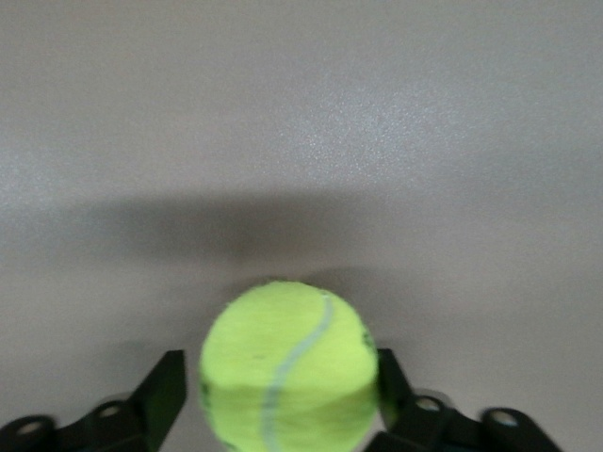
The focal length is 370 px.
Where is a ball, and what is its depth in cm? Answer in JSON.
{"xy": [287, 363], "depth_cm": 11.3}
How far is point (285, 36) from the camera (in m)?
0.151
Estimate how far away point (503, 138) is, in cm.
15.7
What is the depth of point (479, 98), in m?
0.155
